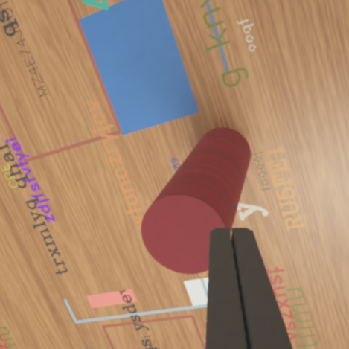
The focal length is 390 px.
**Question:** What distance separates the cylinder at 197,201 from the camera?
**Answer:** 120 millimeters.

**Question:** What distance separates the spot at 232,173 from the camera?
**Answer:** 151 millimeters.

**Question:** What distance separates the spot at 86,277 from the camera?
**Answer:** 259 millimeters.

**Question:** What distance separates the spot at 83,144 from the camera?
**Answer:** 224 millimeters.

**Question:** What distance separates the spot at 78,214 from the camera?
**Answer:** 243 millimeters.

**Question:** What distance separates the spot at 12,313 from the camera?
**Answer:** 290 millimeters.

